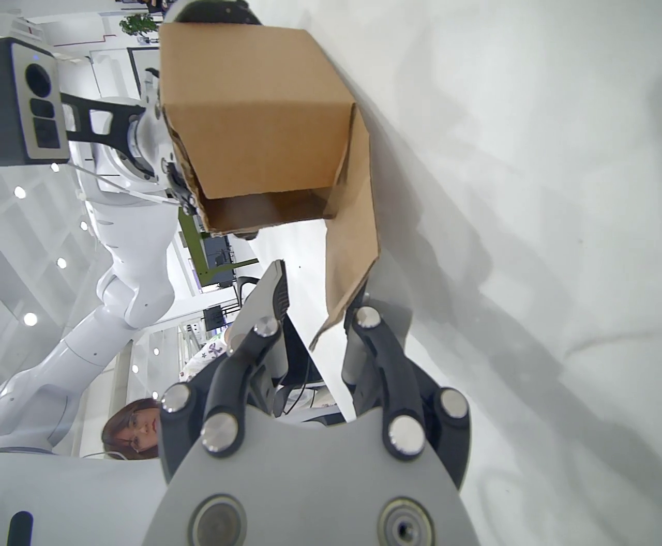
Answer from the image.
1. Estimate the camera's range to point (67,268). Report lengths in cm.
443.3 centimetres, roughly.
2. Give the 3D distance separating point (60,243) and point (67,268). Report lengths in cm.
Around 49.9 centimetres, point to point.
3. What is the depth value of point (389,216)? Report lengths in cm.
13.0 centimetres or so.
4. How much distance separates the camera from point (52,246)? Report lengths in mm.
About 4185 millimetres.
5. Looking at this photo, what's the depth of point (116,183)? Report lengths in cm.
It's 25.3 centimetres away.
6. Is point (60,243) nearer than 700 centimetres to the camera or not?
yes
